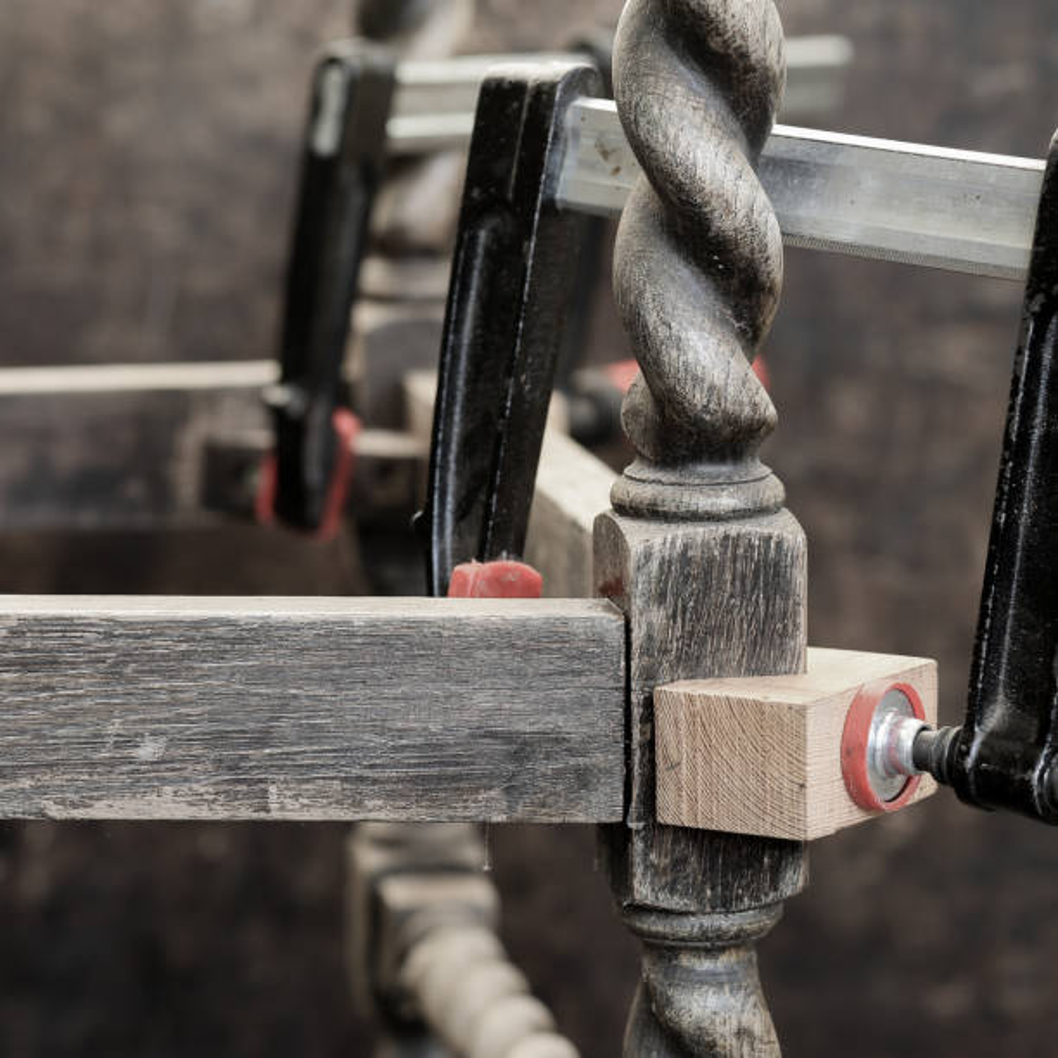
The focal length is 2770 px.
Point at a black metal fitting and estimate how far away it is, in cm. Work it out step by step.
Pixel: (503, 317)
Edges: (441, 592), (540, 68)
Apparent size = sqrt((540 - 441)^2 + (592 - 68)^2) = 533 px
Physical size ≈ 13.7 cm
Depth = focal length * physical size / apparent size = 2770 * 13.7 / 533 = 71.2 cm
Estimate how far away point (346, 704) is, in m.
0.636
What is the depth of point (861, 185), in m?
0.640
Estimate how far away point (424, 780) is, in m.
0.639
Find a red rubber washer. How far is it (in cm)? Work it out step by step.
Pixel: (860, 749)
Edges: (868, 811), (877, 687)
Apparent size = sqrt((877 - 868)^2 + (811 - 687)^2) = 124 px
Physical size ≈ 2.9 cm
Depth = focal length * physical size / apparent size = 2770 * 2.9 / 124 = 64.8 cm
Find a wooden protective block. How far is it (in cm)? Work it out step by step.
Pixel: (771, 745)
Edges: (657, 787), (934, 687)
Apparent size = sqrt((934 - 657)^2 + (787 - 687)^2) = 294 px
Physical size ≈ 6.7 cm
Depth = focal length * physical size / apparent size = 2770 * 6.7 / 294 = 63.1 cm
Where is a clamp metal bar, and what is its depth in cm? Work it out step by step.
Pixel: (849, 192)
Edges: (569, 154), (1032, 220)
Apparent size = sqrt((1032 - 569)^2 + (220 - 154)^2) = 468 px
Physical size ≈ 10.8 cm
Depth = focal length * physical size / apparent size = 2770 * 10.8 / 468 = 63.9 cm
